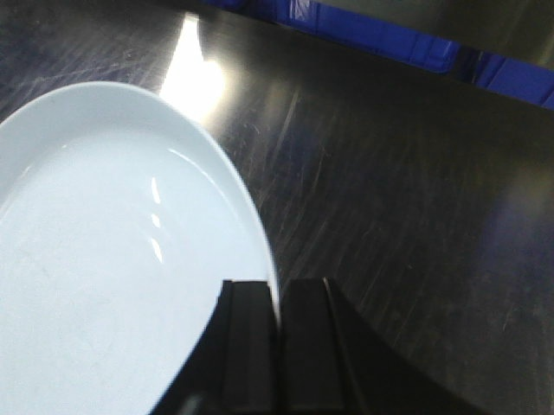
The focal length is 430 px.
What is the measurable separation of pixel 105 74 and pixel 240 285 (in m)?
0.268

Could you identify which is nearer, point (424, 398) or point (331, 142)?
point (424, 398)

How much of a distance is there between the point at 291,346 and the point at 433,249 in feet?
0.640

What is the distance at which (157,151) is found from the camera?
15.9cm

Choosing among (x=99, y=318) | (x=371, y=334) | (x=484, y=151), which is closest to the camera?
(x=371, y=334)

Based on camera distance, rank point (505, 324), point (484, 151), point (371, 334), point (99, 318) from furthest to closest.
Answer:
point (484, 151) > point (505, 324) > point (99, 318) > point (371, 334)

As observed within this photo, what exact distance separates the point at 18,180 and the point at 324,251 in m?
0.163

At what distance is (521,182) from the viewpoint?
0.284 meters

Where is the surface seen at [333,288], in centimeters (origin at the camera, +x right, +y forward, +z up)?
(1.5, 10.8, -2.4)

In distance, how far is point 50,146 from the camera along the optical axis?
0.171 metres

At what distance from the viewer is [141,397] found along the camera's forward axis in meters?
0.144

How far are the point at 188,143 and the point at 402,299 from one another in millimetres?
161

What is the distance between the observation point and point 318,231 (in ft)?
0.872

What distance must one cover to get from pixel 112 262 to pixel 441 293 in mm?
181

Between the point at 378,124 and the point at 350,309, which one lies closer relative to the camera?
the point at 350,309

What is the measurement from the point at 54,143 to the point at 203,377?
5.14 inches

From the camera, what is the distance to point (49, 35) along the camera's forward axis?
343mm

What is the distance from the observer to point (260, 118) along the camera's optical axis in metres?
0.305

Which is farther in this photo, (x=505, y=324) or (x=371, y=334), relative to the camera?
(x=505, y=324)

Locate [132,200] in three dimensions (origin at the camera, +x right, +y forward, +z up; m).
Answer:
(-0.054, 0.162, -0.003)

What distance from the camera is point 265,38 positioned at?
0.344 metres

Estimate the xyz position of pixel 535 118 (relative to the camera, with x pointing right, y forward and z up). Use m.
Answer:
(0.187, 0.310, 0.053)

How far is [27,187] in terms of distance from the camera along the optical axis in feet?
0.570
